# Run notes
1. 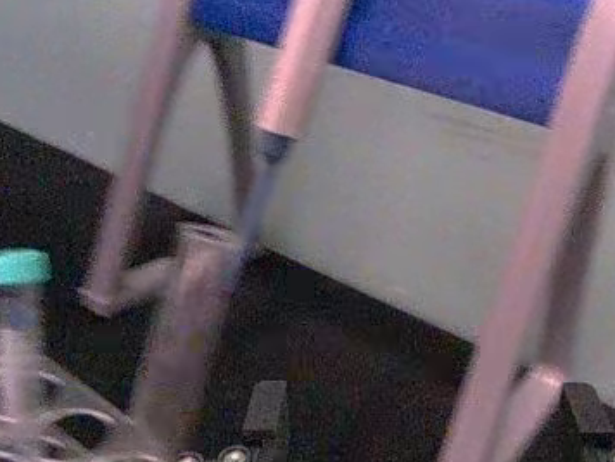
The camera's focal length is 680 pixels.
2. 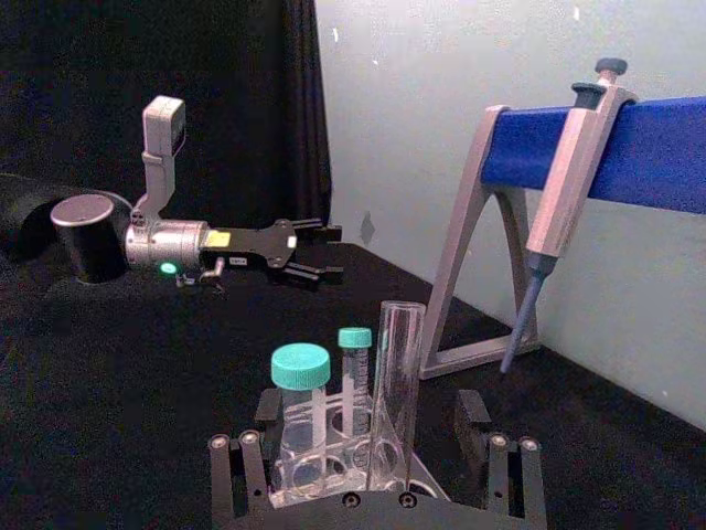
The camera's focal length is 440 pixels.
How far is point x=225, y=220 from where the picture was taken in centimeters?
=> approx. 103.5 centimeters
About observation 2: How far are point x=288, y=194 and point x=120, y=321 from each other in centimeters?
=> approx. 57.9 centimeters
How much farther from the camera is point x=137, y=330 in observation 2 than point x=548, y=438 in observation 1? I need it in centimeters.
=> 15.8 centimeters
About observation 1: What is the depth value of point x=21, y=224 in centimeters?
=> approx. 61.3 centimeters
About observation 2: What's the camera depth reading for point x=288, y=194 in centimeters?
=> approx. 110.0 centimeters
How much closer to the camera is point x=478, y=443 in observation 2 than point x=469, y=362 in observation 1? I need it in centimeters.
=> 35.1 centimeters
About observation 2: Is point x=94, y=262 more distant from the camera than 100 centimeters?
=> no
